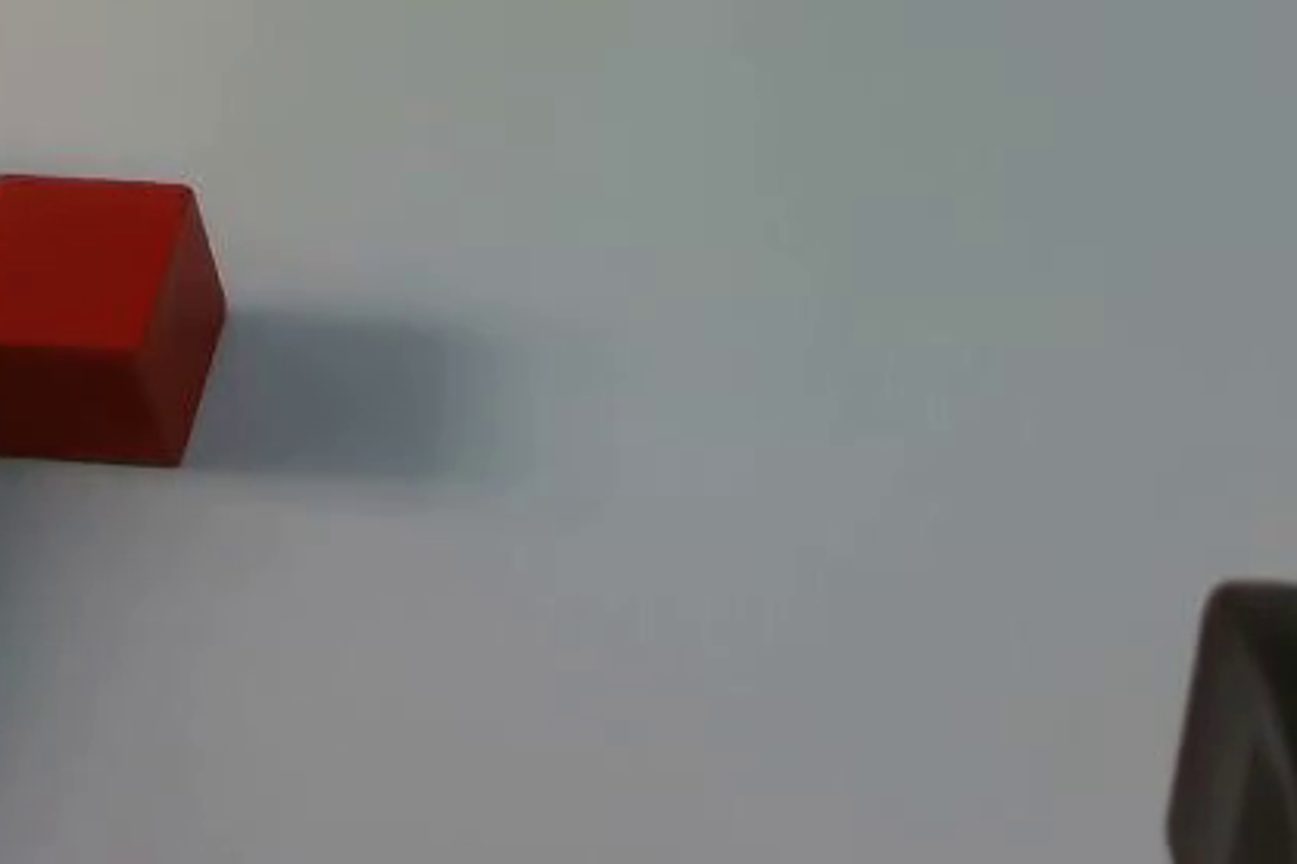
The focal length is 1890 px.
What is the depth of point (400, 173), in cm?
51.8
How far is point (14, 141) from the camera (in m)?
0.529
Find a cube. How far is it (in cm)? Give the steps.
Pixel: (79, 316)
Endpoints: (67, 458), (83, 178)
Size in pixels = √((83 - 67)² + (458 - 178)²) = 280 px
Physical size ≈ 6.7 cm
Depth = focal length · physical size / size in pixels = 1890 · 6.7 / 280 = 45.2 cm
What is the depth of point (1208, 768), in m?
0.117
